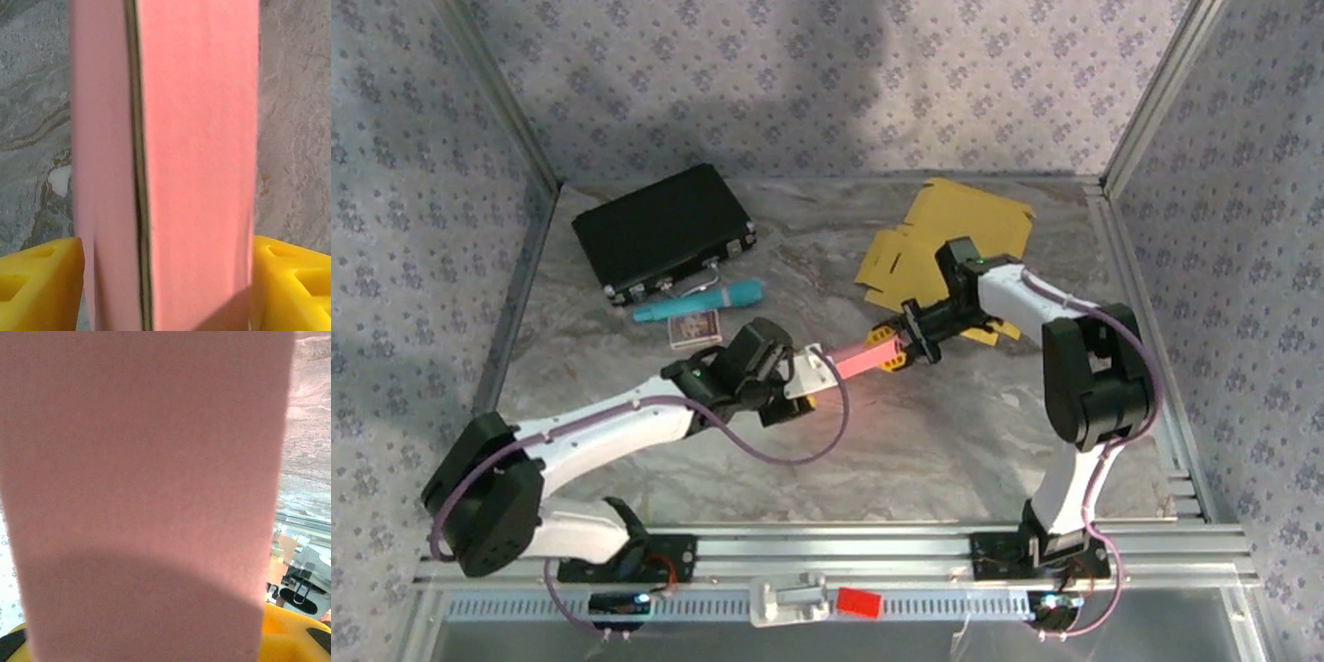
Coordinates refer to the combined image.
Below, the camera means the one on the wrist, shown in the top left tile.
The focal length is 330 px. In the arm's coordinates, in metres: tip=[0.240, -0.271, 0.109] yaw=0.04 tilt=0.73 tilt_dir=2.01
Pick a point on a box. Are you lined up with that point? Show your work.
Box: at (164, 125)
Where the gripper would land, going straight down: (216, 231)
Gap right in the picture: about 0.015 m, ignoring height (the point only appears left of the landing spot because of the viewpoint)
Gap up in the picture: about 0.027 m
Picture right, in the arm's axes = (cos(yaw), sin(yaw)) = (cos(0.04), sin(0.04)) = (0.999, 0.040)
Picture up, in the arm's axes = (-sin(yaw), cos(yaw)) = (-0.040, 0.999)
Move = gap right * picture right + gap up * picture up = 0.015 * (0.999, 0.040) + 0.027 * (-0.040, 0.999) = (0.014, 0.028) m
Goal = tip + move = (0.240, -0.271) + (0.014, 0.028) = (0.254, -0.243) m
Length of the move = sqrt(0.014^2 + 0.028^2) = 0.031 m
Lined up (within 0.02 m)? 0.031 >= 0.02, so no
